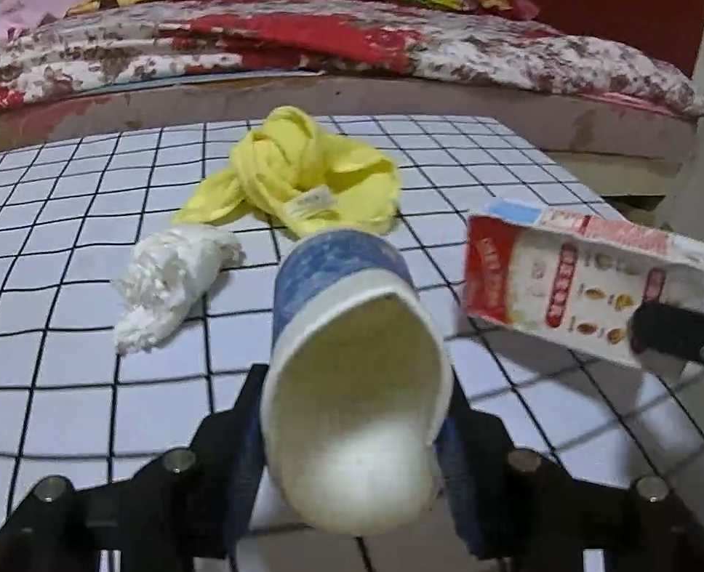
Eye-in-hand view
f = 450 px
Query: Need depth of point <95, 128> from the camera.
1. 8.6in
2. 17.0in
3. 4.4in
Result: 2
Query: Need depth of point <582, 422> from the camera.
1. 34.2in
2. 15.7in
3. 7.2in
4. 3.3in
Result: 3
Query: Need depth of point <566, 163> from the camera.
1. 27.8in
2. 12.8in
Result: 1
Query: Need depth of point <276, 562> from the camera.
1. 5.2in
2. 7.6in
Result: 1
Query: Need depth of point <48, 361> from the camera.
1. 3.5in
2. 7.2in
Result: 2
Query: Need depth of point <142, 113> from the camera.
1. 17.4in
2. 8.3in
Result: 1
